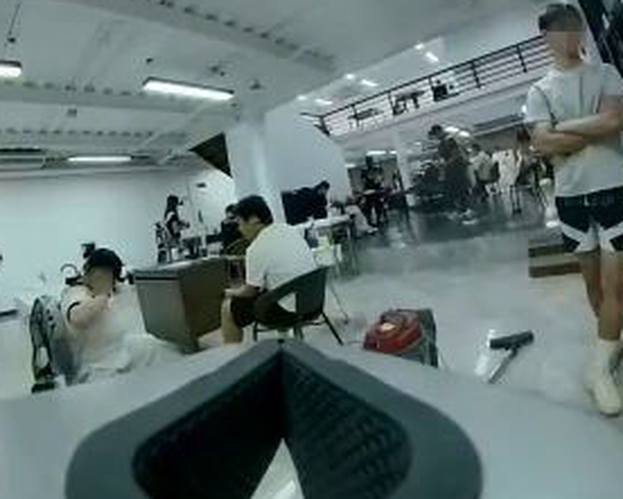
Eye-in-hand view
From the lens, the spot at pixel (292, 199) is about 199.4 in away.
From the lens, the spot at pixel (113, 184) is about 202.2 in away.
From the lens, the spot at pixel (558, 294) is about 92.5 in away.
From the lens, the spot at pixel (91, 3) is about 65.2 in away.
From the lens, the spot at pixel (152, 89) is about 118.8 in away.
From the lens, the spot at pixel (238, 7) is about 95.9 in away.
